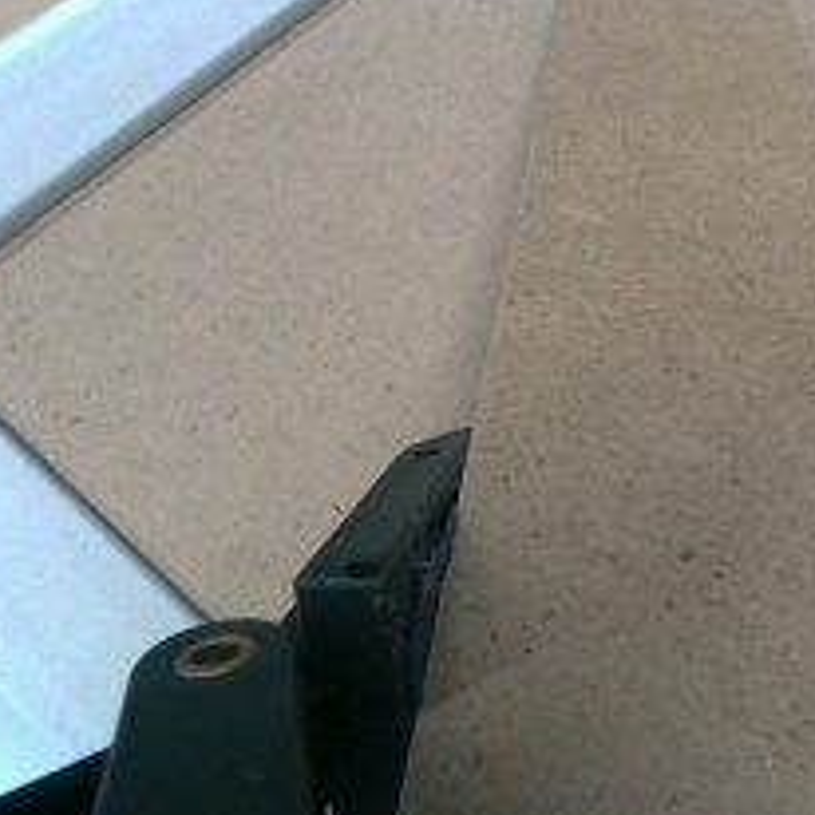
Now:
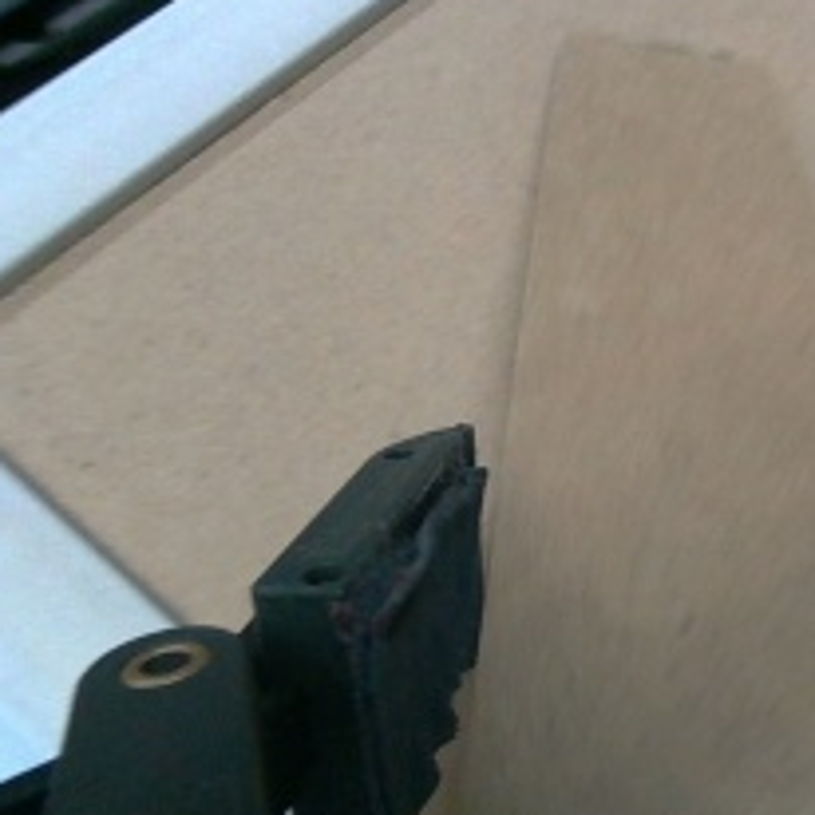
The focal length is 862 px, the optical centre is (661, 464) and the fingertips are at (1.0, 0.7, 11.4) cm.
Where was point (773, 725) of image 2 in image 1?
[785, 670]
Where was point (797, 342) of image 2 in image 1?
[814, 273]
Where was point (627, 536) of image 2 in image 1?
[625, 461]
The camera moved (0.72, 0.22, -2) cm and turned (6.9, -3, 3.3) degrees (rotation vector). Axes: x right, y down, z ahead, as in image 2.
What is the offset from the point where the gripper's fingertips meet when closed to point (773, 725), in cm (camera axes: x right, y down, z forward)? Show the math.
Match in image 1: (785, 670)
Lens distortion: small
Without the rotation = (785, 670) rotated by (-6.9, 3, -3.3) degrees = (852, 777)
Disparity in x = 852 - 773 = 79 px
Pixels from centre = 852 - 661 = 191 px
Depth = (focal length × move right - pixels from centre × move ahead) / disparity = (862 × 0.72 - 191 × (-2)) / 79 = (620.64 - (-382)) / 79 = 1002.64 / 79 = 12.7 cm
Right of the camera = (x - centre x) × depth / focal length = (773 - 661) × 12.7 / 862 = 1.7 cm
Down from the camera = (y - centre y) × depth / focal length = (725 - 464) × 12.7 / 862 = 3.8 cm
Offset = (right, down, depth) - fingertips = (1.7, 3.8, 12.7) - (1.0, 0.7, 11.4) = (0.7, 3.1, 1.3) cm
Between the fingers? no
